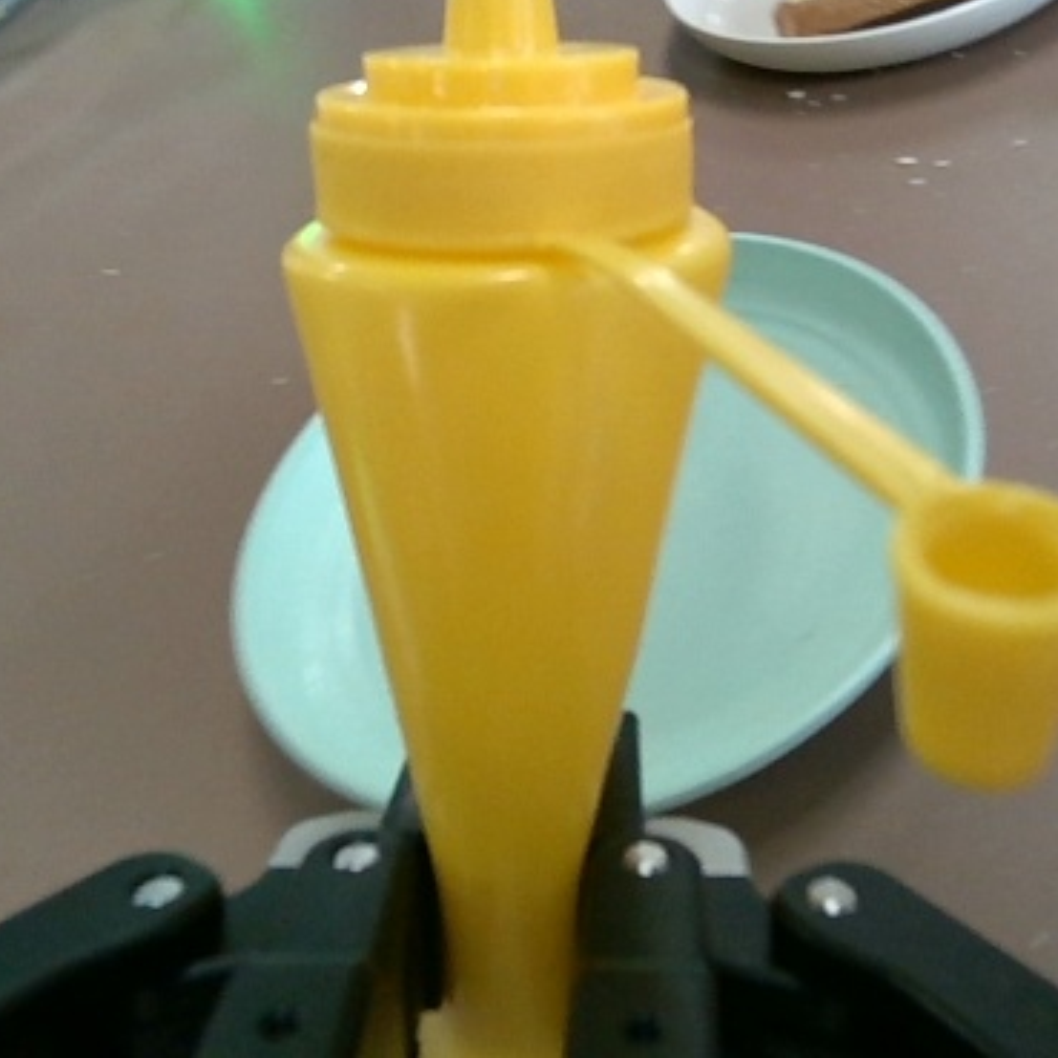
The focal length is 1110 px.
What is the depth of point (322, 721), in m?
0.262
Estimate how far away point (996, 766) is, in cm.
8.9
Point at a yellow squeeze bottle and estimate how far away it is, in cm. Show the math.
Pixel: (503, 399)
Opposite edges: (309, 359), (682, 438)
Apparent span = √((682 − 309)² + (438 − 359)²) = 381 px
Actual span ≈ 3.6 cm
Depth = focal length × actual span ÷ apparent span = 1110 × 3.6 ÷ 381 = 10.5 cm
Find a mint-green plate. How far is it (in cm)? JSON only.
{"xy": [769, 620], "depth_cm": 26.4}
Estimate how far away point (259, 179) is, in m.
0.552
